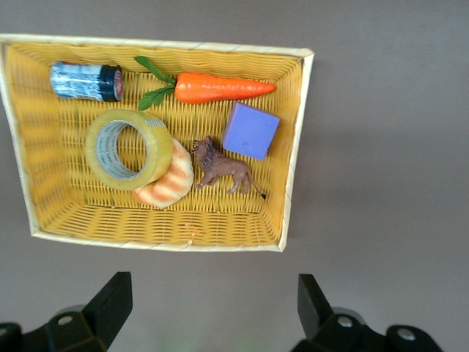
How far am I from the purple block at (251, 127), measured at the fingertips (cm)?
25.3 cm
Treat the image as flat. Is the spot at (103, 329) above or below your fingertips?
below
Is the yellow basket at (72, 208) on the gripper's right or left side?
left
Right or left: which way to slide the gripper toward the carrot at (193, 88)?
left
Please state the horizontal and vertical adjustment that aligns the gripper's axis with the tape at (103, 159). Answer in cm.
left: 17.7 cm, up: 5.7 cm
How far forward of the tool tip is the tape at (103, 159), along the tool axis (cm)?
25.1 cm
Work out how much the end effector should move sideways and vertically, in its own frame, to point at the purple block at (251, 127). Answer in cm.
right: 3.4 cm, up: 10.0 cm
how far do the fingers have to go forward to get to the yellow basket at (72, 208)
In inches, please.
11.9 in
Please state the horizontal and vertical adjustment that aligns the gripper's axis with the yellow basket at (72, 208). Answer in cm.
left: 25.7 cm, down: 2.7 cm
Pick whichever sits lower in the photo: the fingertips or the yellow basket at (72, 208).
the fingertips
